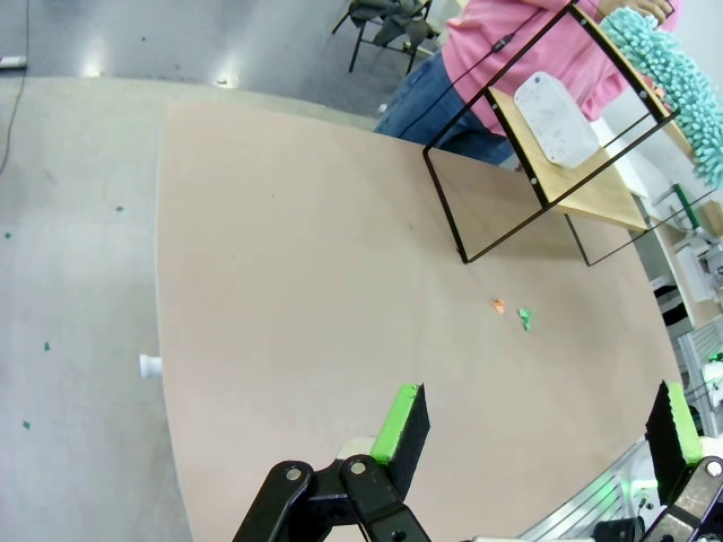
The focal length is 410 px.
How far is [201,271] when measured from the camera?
403mm

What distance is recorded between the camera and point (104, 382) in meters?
0.978

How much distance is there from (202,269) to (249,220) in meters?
0.104

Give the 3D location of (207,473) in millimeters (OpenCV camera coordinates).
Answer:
(-140, 156, 309)

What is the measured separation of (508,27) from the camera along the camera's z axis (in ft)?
2.230

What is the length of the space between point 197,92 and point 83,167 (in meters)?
0.756

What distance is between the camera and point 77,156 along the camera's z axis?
3.862ft

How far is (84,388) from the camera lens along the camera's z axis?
3.048ft

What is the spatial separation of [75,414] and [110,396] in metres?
0.123

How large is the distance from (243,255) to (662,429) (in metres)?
0.434

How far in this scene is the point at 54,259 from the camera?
100.4cm

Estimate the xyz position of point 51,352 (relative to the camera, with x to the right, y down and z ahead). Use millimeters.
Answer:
(-902, 171, 900)

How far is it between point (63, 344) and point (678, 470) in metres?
1.292

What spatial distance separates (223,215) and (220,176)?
0.061 metres

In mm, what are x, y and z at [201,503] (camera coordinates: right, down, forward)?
(-141, 177, 292)

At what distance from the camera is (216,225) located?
44.4 centimetres

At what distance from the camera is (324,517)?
0.093m

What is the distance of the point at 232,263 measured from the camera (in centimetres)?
43.8
